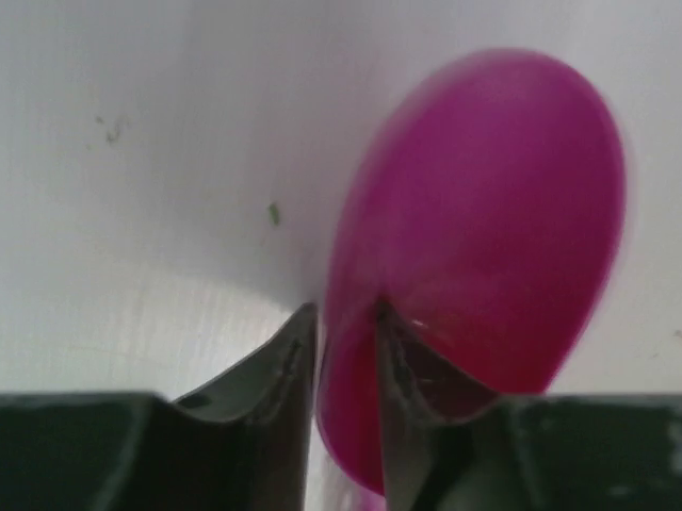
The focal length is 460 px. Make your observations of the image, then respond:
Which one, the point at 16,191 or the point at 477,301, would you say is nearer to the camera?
the point at 16,191

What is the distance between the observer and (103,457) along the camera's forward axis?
32mm

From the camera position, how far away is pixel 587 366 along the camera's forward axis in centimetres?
18.1

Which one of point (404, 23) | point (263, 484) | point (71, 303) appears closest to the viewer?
point (263, 484)

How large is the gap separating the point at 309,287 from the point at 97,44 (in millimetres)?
87

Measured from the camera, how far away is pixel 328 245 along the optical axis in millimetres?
142

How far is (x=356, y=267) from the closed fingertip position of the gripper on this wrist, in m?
0.017

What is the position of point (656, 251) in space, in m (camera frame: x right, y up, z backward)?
(0.112, 0.001, -0.160)

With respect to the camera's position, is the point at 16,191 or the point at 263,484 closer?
the point at 263,484

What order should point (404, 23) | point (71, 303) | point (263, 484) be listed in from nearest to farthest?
point (263, 484) → point (404, 23) → point (71, 303)

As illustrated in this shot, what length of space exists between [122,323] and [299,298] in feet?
0.186

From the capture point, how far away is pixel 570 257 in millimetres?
149

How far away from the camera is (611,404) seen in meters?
0.033

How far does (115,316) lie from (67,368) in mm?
27

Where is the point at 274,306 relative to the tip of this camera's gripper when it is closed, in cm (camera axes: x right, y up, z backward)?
(-2.3, 0.2, 0.0)

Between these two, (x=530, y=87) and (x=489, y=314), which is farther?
(x=489, y=314)

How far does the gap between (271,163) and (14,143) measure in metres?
0.066

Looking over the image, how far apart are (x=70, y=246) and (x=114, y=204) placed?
0.062 ft

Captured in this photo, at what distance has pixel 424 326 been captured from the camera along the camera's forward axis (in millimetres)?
148

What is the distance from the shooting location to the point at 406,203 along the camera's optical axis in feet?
0.438

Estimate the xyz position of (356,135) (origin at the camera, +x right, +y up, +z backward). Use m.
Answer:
(0.004, 0.034, -0.128)

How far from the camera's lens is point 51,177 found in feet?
0.405

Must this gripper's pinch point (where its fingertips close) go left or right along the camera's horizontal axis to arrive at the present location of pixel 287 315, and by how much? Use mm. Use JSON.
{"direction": "left", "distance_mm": 19}

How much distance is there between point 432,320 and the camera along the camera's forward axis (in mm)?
148

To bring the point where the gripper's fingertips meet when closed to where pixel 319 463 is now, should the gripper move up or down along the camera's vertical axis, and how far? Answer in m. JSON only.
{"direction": "down", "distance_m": 0.064}

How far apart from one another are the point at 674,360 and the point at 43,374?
23.8cm

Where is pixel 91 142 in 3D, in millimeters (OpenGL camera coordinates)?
(-65, 30, -121)
